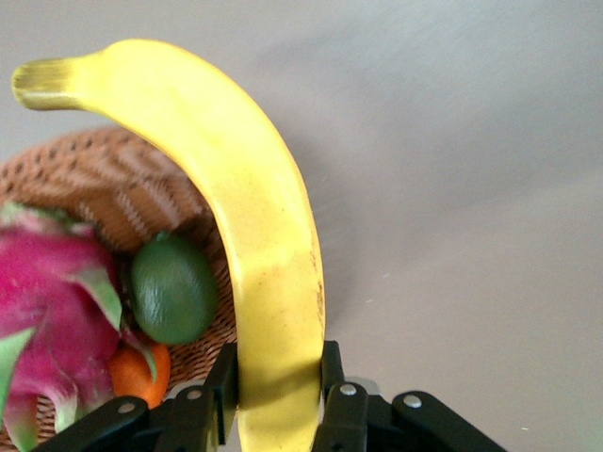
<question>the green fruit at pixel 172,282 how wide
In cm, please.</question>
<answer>Roughly 5.7 cm.</answer>
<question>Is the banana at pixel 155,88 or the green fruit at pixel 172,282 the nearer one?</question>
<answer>The closer one is the banana.</answer>
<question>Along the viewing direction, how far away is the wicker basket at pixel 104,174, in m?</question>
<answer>Roughly 0.255 m from the viewpoint.</answer>
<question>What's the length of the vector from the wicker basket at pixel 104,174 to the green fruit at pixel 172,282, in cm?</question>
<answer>My estimate is 9.0 cm.</answer>
